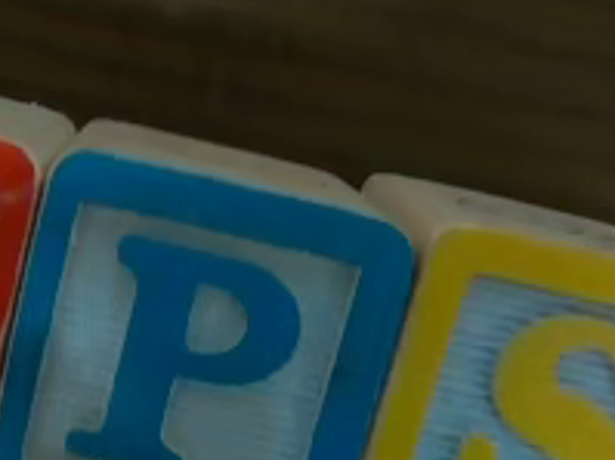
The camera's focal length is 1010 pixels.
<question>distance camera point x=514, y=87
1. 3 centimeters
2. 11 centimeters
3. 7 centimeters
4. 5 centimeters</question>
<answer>2</answer>
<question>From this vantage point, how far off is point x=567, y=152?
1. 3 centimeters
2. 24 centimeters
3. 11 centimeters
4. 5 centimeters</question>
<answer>3</answer>
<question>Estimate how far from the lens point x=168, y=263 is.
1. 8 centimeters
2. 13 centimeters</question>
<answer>1</answer>
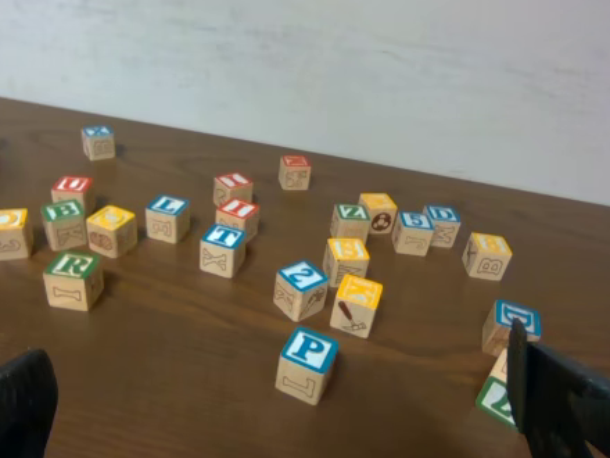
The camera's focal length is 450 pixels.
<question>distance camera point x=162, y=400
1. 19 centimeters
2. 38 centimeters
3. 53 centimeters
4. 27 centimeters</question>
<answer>4</answer>
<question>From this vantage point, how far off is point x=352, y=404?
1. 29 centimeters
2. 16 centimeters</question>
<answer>1</answer>
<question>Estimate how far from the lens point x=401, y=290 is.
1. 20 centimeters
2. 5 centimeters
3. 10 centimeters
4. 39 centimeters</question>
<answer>4</answer>
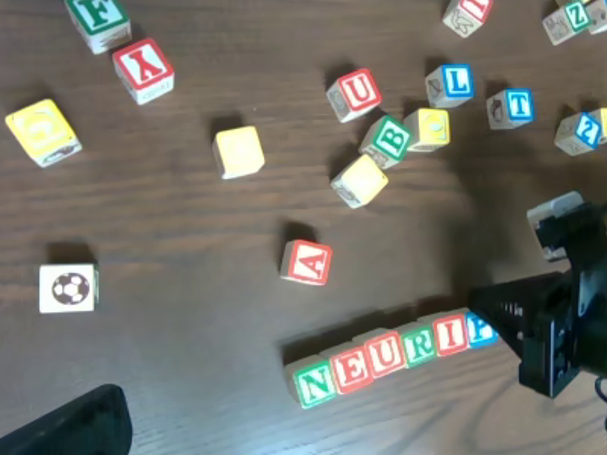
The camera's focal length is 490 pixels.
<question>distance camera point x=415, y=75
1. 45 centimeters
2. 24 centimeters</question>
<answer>1</answer>
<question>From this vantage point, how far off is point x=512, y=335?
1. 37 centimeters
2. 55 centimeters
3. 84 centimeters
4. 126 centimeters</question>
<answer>1</answer>
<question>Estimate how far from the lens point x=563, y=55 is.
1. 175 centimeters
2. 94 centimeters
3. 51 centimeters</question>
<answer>3</answer>
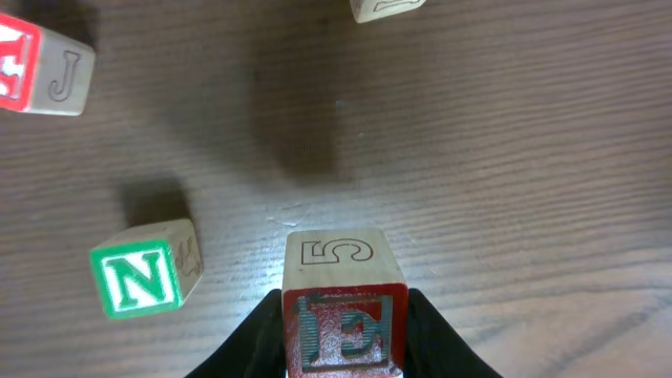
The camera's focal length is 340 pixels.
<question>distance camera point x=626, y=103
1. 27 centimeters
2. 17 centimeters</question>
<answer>2</answer>
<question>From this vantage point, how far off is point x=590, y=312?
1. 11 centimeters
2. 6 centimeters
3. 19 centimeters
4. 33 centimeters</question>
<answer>3</answer>
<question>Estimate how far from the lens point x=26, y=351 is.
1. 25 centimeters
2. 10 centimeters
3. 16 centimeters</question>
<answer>3</answer>
